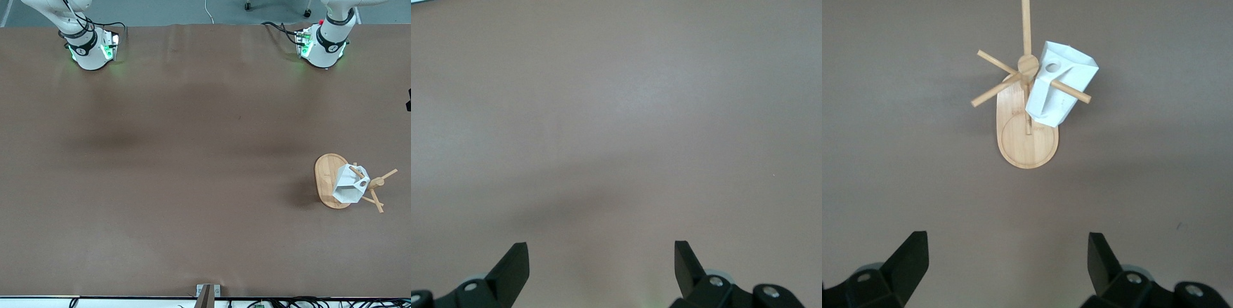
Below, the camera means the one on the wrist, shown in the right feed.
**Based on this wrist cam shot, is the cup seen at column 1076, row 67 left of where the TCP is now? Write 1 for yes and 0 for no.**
0

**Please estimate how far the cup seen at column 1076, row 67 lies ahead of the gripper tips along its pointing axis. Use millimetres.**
approx. 199 millimetres

